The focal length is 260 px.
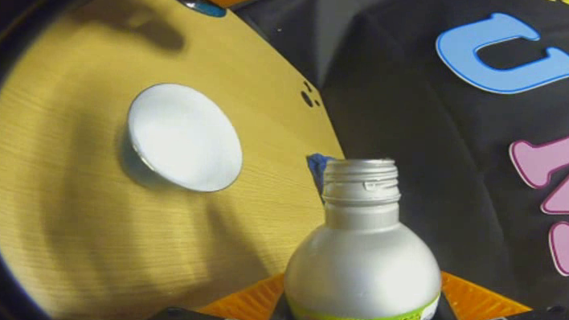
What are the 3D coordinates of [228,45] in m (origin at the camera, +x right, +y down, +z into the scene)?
(-0.094, -0.187, 0.337)

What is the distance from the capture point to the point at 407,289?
6.8 cm

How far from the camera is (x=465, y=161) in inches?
15.77

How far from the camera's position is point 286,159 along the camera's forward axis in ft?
1.11

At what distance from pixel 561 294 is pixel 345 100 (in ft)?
2.37

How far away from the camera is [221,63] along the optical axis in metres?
0.30

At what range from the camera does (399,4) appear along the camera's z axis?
45.9cm

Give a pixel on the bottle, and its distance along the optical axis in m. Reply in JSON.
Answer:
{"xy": [361, 276], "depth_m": 0.072}

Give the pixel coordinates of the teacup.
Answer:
(184, 137)

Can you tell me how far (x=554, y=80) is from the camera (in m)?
0.27

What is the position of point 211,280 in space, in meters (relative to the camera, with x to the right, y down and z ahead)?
(-0.054, 0.086, 0.149)

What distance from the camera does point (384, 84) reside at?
0.55 metres

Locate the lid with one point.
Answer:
[200,2]

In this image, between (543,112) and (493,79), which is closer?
(543,112)

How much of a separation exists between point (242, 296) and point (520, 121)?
535 millimetres

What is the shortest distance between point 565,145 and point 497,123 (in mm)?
153

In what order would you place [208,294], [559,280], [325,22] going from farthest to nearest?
1. [325,22]
2. [559,280]
3. [208,294]

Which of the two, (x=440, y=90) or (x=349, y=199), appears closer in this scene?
(x=349, y=199)

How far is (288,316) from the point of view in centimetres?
8.8

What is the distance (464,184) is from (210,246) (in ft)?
1.50
